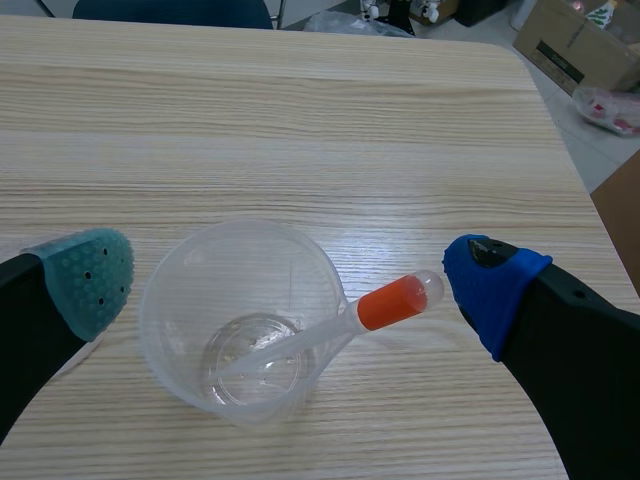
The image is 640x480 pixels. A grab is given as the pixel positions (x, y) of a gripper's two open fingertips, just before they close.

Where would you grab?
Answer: [[154, 260], [232, 290]]

